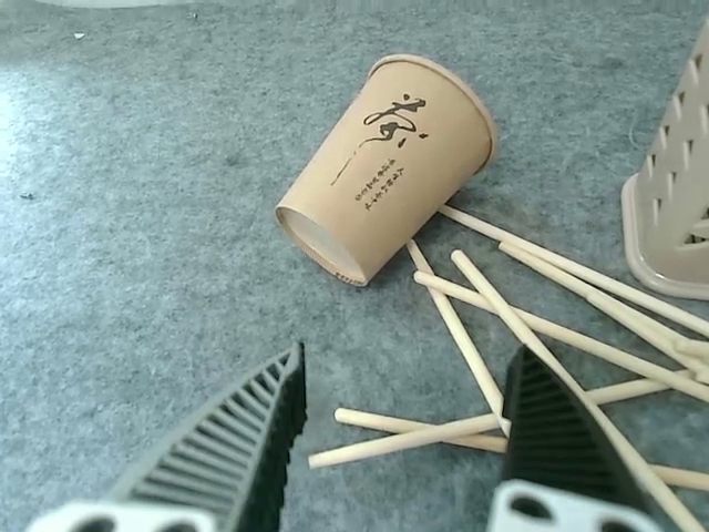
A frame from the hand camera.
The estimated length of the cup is 0.096 m.
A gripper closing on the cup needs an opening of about 0.054 m.
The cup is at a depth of 0.189 m.
